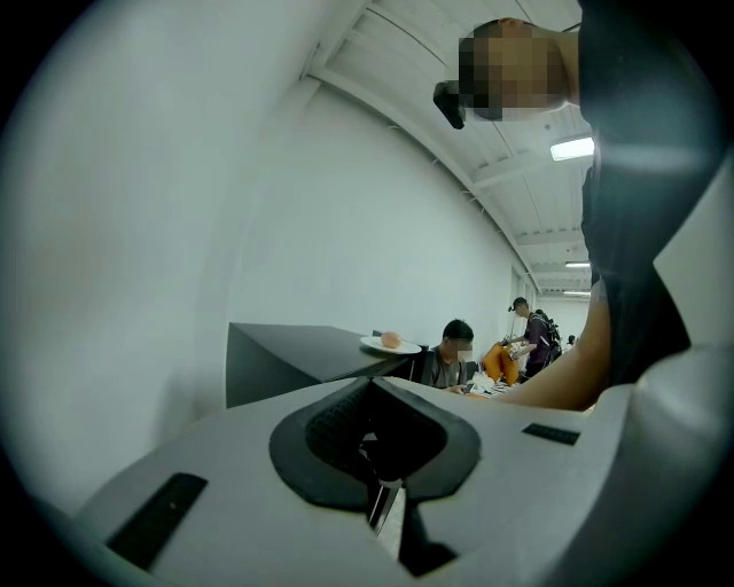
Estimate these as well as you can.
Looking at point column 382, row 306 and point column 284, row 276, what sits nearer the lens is point column 284, row 276.
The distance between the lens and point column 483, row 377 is 1.78 m.
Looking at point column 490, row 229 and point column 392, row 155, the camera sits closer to point column 392, row 155.
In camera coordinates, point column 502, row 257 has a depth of 2.41 m.
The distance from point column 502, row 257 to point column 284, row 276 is 3.13 m.
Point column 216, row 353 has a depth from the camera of 0.66 m.
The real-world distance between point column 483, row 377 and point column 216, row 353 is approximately 2.55 m.
